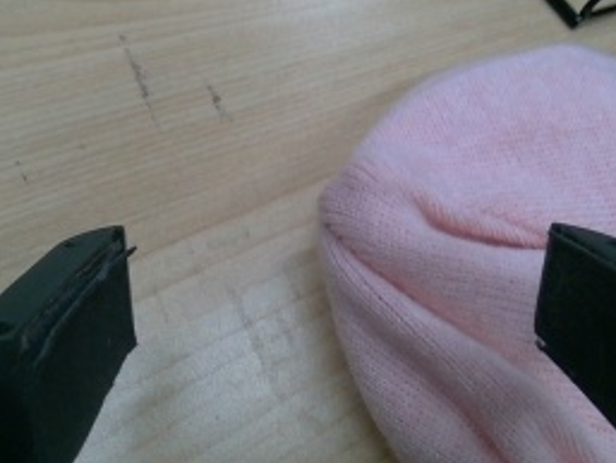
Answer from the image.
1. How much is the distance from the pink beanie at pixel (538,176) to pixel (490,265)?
0.059 m.
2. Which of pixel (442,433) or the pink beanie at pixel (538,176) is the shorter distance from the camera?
Pixel (442,433).
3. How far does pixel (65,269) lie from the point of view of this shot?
0.078 m.
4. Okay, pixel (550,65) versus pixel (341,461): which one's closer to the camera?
Pixel (341,461).
